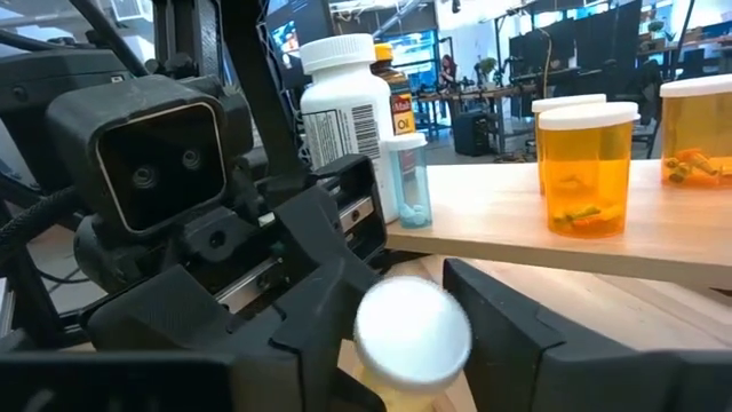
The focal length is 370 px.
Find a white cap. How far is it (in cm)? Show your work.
Location: (413, 337)
Endpoints: (355, 334), (470, 334)
Size in the image = 470 − 355 = 115 px
Physical size ≈ 2.7 cm
Distance = focal length × physical size / size in the image = 370 × 2.7 / 115 = 8.7 cm
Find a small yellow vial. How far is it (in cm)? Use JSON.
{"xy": [586, 129], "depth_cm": 18.2}
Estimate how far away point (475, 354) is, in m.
0.085
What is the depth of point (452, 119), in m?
5.080
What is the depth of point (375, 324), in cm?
8.8
